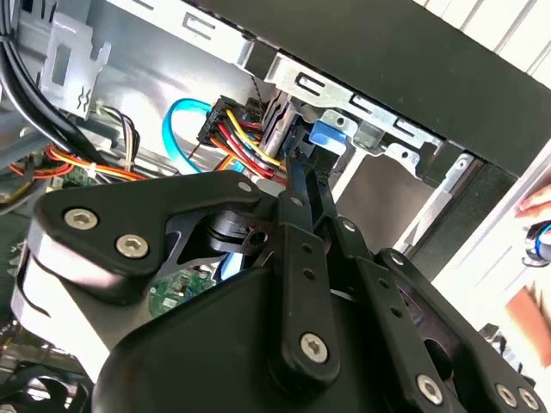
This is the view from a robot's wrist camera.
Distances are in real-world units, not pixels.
Measured point to point, the spot at pixel (131, 275) and the spot at pixel (221, 77) are 258 mm apart.
The camera sees the spot at pixel (52, 289) at a depth of 69 mm.
For the spot at pixel (221, 77) versus the spot at pixel (131, 275), the deeper object is the spot at pixel (221, 77).
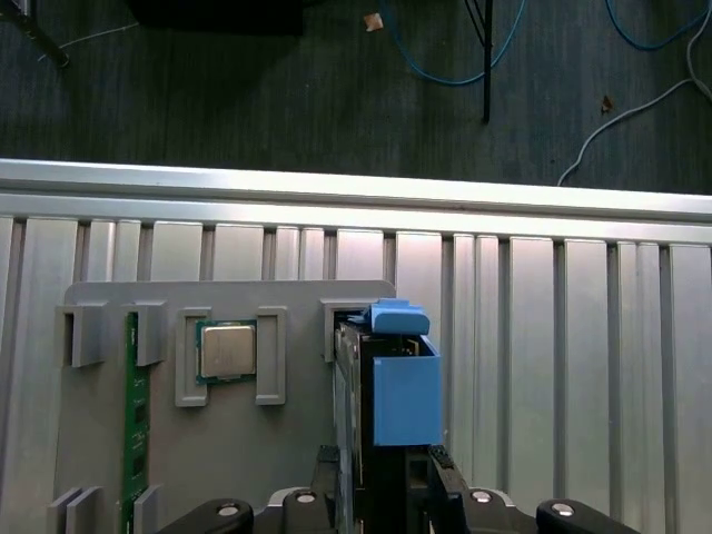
Measured point to point, the spot at pixel (169, 327) and the spot at pixel (624, 288) are 306 mm apart.
The camera sees the spot at pixel (169, 327) at a depth of 268 mm.
For the spot at pixel (636, 25) versus the spot at pixel (624, 288), the deeper object is the spot at pixel (636, 25).
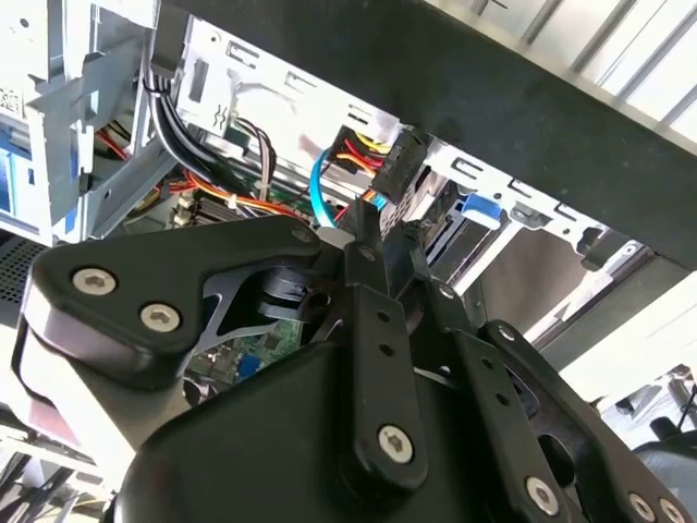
Measured point to point, the spot at pixel (410, 207) and the spot at pixel (168, 105) are 128 mm apart.
The camera sees the spot at pixel (69, 267) at a depth of 70 mm.
For the spot at pixel (410, 207) versus the spot at pixel (173, 65), the deeper object is the spot at pixel (410, 207).
